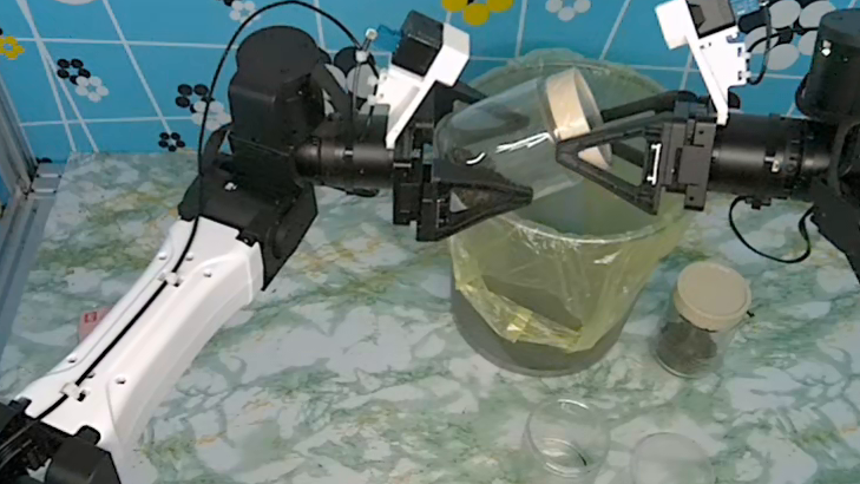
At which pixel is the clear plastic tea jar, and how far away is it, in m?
(565, 438), 0.961 m
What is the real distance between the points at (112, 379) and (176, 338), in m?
0.049
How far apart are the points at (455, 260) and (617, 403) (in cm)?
27.0
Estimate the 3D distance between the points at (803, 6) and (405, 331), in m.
0.633
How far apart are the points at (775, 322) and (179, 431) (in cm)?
72.4
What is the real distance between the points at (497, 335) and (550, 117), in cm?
34.3
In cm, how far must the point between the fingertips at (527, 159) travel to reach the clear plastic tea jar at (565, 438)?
42.2
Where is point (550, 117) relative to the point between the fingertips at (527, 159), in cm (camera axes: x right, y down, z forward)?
0.7, -2.4, -5.3
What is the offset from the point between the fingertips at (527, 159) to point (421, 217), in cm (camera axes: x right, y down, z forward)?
-8.2, 4.5, -3.5
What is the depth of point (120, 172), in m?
1.228
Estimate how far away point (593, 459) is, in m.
0.942
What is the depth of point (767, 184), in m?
0.584
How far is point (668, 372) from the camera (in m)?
1.017
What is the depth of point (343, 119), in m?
0.652
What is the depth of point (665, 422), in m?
0.978
